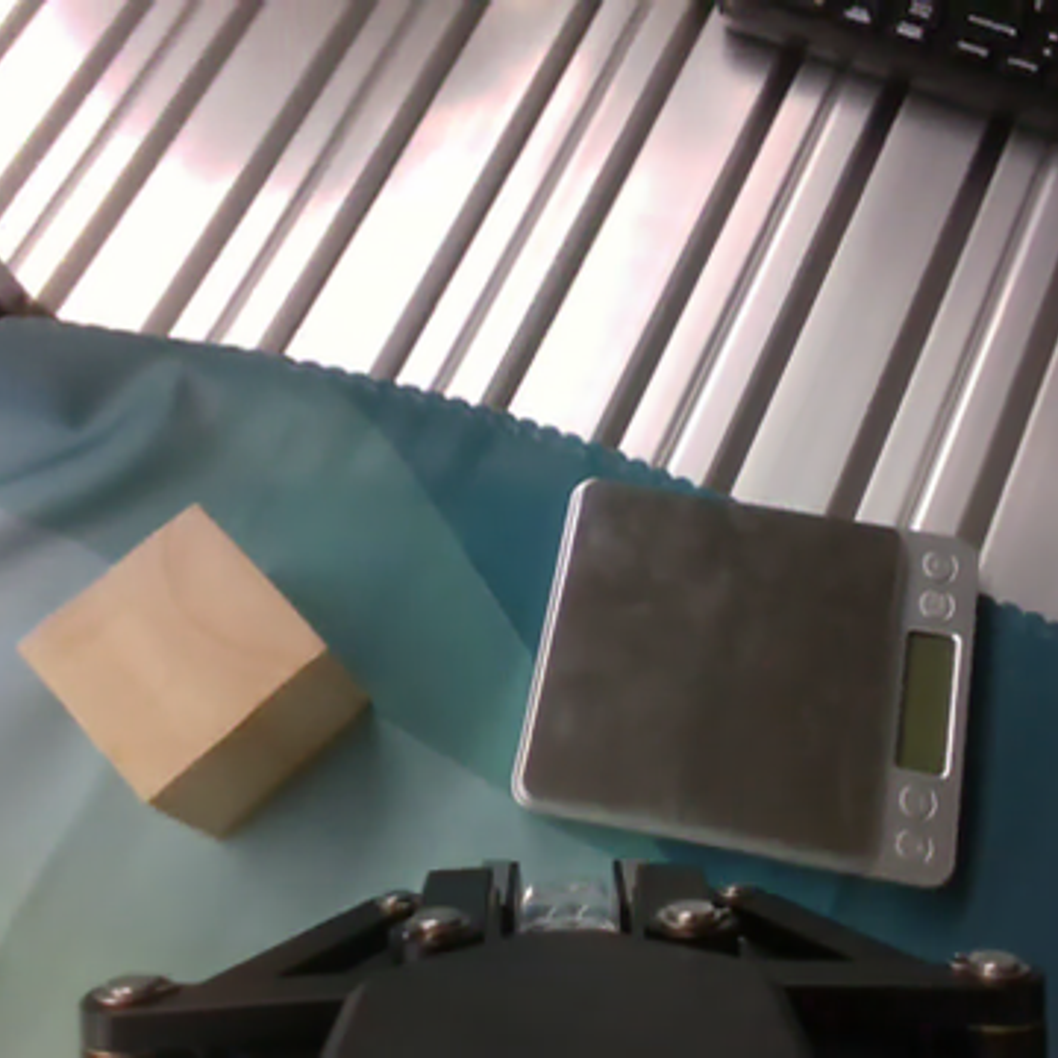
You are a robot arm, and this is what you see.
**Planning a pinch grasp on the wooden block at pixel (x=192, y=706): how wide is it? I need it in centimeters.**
Best guess: 5.9 cm.

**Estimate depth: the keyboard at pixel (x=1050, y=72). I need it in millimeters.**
About 457 mm.

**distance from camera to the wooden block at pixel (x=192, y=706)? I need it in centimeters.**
34.5 cm or so.

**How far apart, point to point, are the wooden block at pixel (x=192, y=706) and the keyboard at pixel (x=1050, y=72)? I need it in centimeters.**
Somewhere around 34.8 cm.

